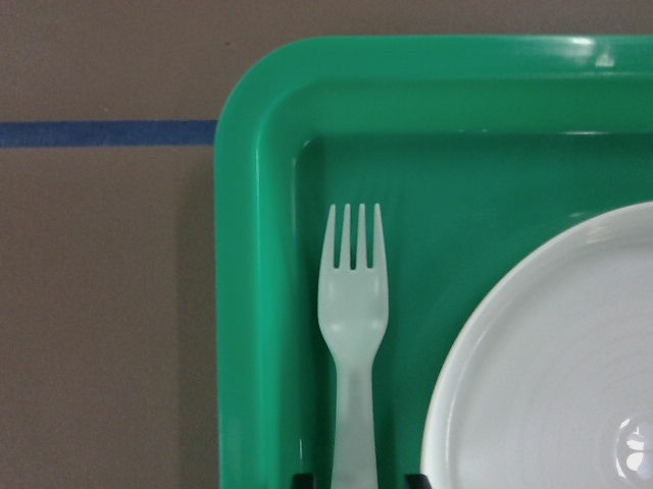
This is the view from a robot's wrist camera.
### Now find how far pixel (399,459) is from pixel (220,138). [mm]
~130 mm

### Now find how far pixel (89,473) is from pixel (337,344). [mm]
~106 mm

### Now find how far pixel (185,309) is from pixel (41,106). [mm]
~93 mm

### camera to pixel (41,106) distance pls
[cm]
Roughly 17.7 cm from the viewpoint.

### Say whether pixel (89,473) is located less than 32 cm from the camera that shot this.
yes

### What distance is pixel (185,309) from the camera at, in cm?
17.8 cm from the camera.

